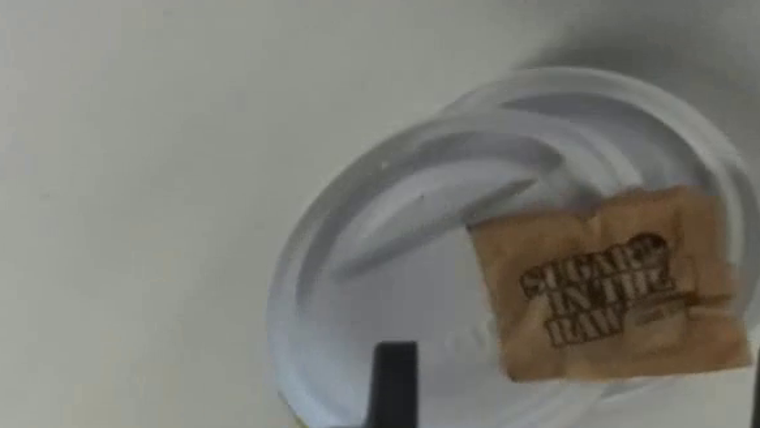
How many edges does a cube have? 12 edges
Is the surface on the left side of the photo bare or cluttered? Bare
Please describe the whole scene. Two round, clear plastic lids or shallow dishes overlap on a plain pale surface, with a brown Sugar In The Raw packet lying across them. The dark tip of a gripper finger shows at the bottom edge, and the image is slightly blurry.
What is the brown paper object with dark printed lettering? It is a packet of Sugar In The Raw.
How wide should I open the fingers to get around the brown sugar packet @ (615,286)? 5.8 centimetres
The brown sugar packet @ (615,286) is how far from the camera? 22.3 centimetres
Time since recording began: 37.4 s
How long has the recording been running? 37.4 s
